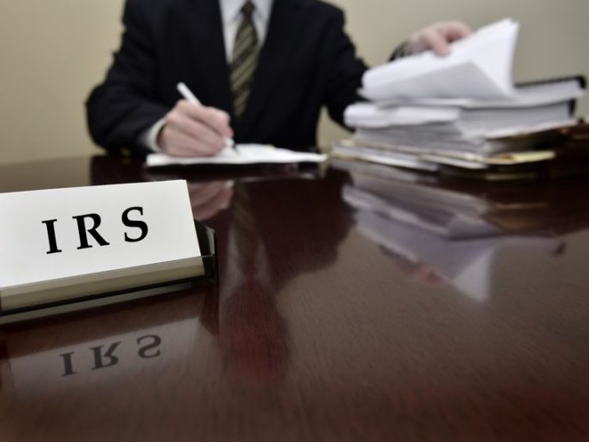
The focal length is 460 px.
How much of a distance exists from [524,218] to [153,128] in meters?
0.64

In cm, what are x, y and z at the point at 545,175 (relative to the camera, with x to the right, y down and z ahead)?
(36, -6, 66)

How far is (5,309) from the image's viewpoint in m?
0.20

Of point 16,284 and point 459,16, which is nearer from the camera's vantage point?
point 16,284

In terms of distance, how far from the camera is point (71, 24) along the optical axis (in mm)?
1502

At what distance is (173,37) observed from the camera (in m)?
1.20

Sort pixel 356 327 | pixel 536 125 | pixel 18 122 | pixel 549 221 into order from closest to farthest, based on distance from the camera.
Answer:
pixel 356 327, pixel 549 221, pixel 536 125, pixel 18 122

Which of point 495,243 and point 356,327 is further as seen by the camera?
point 495,243

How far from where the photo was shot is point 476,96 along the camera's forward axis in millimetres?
663

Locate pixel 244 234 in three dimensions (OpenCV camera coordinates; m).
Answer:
(-0.04, 0.01, 0.37)

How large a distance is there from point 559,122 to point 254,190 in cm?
50

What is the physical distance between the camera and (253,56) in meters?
1.26

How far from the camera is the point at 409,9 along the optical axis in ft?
5.35

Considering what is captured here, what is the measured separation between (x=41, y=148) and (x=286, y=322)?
166cm

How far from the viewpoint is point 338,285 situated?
258 millimetres

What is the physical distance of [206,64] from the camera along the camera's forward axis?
120cm

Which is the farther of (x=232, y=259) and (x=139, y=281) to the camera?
(x=232, y=259)

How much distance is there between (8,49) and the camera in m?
1.44

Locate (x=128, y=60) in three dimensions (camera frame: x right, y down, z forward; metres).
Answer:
(-0.44, -0.42, 1.20)

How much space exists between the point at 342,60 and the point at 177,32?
475 mm

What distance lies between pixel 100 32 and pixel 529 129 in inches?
56.9

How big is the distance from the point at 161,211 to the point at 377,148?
65 cm

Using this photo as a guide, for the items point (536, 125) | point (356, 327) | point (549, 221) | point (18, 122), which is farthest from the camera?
point (18, 122)
